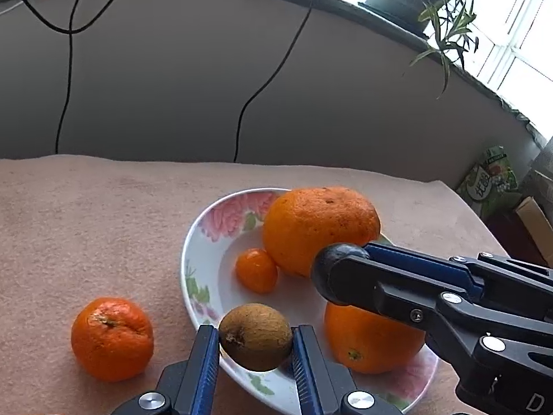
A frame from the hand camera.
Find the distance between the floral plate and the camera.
22.4 cm
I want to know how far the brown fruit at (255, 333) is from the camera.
11.5 cm
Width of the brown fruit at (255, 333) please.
2.6 cm
